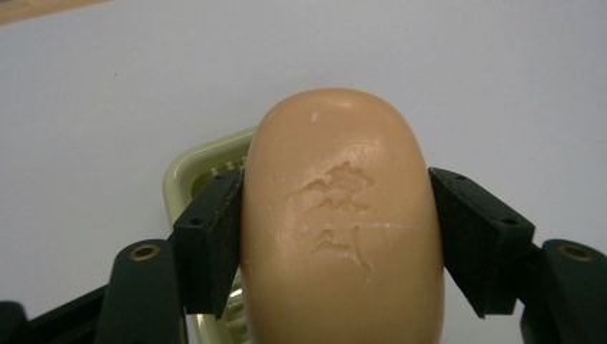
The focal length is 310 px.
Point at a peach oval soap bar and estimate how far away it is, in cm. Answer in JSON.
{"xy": [342, 258], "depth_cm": 7.2}
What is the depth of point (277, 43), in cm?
23.5
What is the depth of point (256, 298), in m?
0.076
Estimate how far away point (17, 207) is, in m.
0.175
